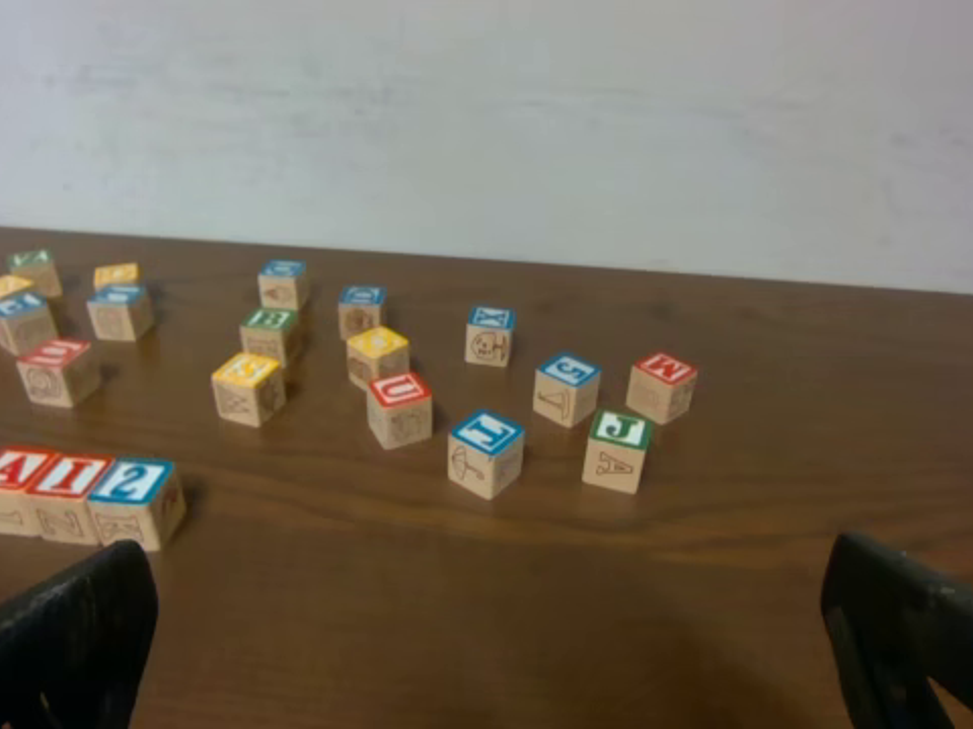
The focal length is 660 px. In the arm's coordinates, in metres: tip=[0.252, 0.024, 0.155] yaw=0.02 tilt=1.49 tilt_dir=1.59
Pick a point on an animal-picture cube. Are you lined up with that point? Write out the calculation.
Animal-picture cube: pixel (134, 503)
Going straight down, the gripper lands: below the image
Error right in the image: about -0.153 m
Error up in the image: about 0.157 m
Image right, in the arm's axes = (cos(yaw), sin(yaw)) = (cos(0.02), sin(0.02)) = (1.000, 0.020)
Image up, in the arm's axes = (-sin(yaw), cos(yaw)) = (-0.020, 1.000)
Move = error right * image right + error up * image up = -0.153 * (1.000, 0.020) + 0.157 * (-0.020, 1.000) = (-0.156, 0.154) m
Target = tip + move = (0.252, 0.024) + (-0.156, 0.154) = (0.096, 0.178) m
Distance to move = sqrt((-0.156)^2 + 0.154^2) = 0.219 m
Lined up (within 0.02 m)? 0.219 >= 0.02, so no
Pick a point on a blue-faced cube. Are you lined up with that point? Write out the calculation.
Blue-faced cube: pixel (491, 325)
Going straight down, the gripper lands: below the image
Error right in the image: about 0.009 m
Error up in the image: about 0.337 m
Image right, in the arm's axes = (cos(yaw), sin(yaw)) = (cos(0.02), sin(0.02)) = (1.000, 0.020)
Image up, in the arm's axes = (-sin(yaw), cos(yaw)) = (-0.020, 1.000)
Move = error right * image right + error up * image up = 0.009 * (1.000, 0.020) + 0.337 * (-0.020, 1.000) = (0.002, 0.337) m
Target = tip + move = (0.252, 0.024) + (0.002, 0.337) = (0.254, 0.361) m
Distance to move = sqrt(0.002^2 + 0.337^2) = 0.337 m
Lined up (within 0.02 m)? 0.337 >= 0.02, so no
